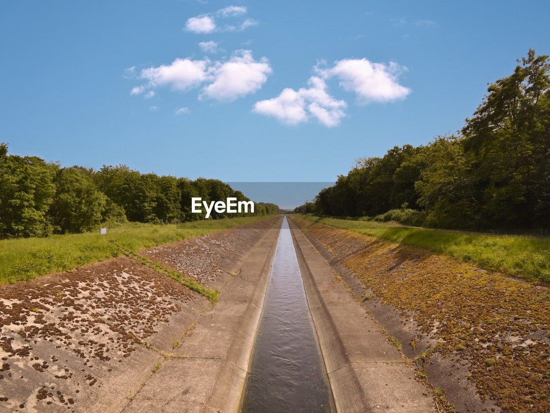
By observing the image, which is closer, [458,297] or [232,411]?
[232,411]

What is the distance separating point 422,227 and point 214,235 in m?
31.3

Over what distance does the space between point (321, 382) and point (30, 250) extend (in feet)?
54.7

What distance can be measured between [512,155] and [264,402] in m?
33.9

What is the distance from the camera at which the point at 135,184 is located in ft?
226

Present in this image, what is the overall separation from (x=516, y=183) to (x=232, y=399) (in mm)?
33737

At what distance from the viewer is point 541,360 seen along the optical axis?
9454 mm

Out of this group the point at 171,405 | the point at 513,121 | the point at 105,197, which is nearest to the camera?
the point at 171,405

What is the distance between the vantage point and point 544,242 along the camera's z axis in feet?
56.1

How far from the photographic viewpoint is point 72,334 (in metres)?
11.8

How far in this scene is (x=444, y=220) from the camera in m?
40.6

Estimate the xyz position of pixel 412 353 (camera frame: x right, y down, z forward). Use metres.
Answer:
(6.27, 6.71, 13.52)

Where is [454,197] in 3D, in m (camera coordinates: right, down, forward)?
(23.76, -1.13, 39.19)

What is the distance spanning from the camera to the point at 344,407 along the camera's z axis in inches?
439

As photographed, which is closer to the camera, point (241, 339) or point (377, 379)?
point (377, 379)

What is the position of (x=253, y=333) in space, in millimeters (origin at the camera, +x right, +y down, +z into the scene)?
(-1385, 7933, 18435)

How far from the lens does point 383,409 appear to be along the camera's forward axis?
10179mm

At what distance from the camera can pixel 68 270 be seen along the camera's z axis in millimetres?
16253

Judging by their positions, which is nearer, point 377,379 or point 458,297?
point 377,379

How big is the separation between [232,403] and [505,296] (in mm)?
12714

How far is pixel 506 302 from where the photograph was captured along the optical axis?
13.0m

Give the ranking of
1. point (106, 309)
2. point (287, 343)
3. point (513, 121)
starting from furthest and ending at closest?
1. point (513, 121)
2. point (287, 343)
3. point (106, 309)

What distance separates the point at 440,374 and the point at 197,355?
10293 millimetres
